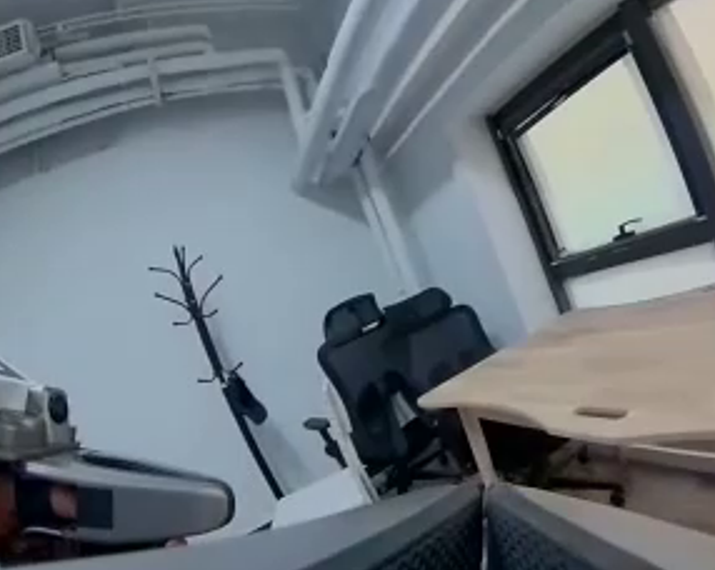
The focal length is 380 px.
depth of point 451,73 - 1.578 meters.
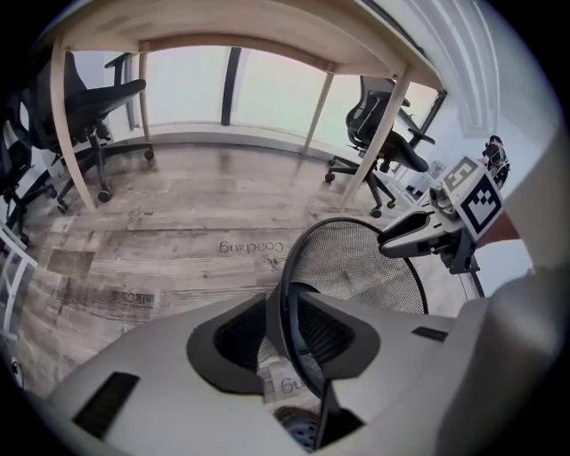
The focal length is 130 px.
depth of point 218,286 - 0.319 meters.
